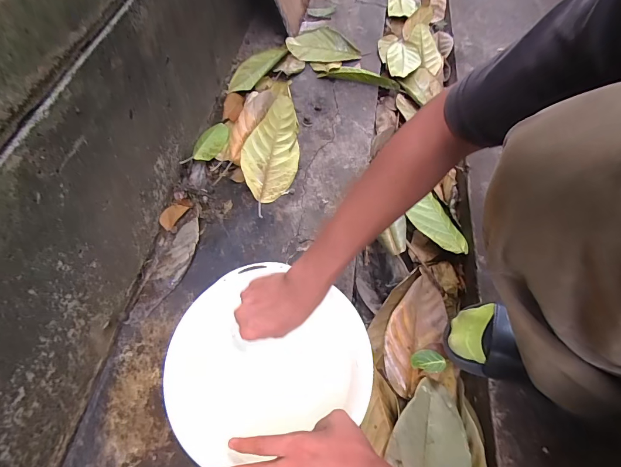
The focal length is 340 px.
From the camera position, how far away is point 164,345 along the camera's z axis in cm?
51.0

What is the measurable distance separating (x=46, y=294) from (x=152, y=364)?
182 mm

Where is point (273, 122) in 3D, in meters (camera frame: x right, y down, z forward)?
(-0.077, -0.229, 0.696)

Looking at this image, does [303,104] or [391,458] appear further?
[303,104]

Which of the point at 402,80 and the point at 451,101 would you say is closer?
the point at 451,101

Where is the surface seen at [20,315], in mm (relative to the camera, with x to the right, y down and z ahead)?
(-298, 85, 347)

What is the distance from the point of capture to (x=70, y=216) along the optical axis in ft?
1.312

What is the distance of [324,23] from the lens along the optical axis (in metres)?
0.937

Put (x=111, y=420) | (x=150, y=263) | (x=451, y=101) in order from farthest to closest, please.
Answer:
(x=150, y=263)
(x=111, y=420)
(x=451, y=101)

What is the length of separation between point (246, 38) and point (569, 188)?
0.920 m

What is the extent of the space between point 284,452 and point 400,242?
1.253 feet

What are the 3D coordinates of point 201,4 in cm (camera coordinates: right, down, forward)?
(-21.0, -43.8, 64.8)

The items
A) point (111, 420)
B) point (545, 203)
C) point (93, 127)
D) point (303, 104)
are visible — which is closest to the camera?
point (545, 203)

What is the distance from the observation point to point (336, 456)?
0.329 metres

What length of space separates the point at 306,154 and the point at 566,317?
56.2cm

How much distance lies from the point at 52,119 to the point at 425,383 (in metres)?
0.594

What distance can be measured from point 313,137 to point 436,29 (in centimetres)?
60.3

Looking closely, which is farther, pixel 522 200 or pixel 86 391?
pixel 86 391

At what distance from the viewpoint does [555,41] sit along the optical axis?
23.7cm

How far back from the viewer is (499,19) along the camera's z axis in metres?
0.954

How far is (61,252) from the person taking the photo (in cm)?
39.2

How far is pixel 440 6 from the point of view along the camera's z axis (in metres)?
1.040

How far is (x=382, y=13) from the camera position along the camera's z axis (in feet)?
3.269
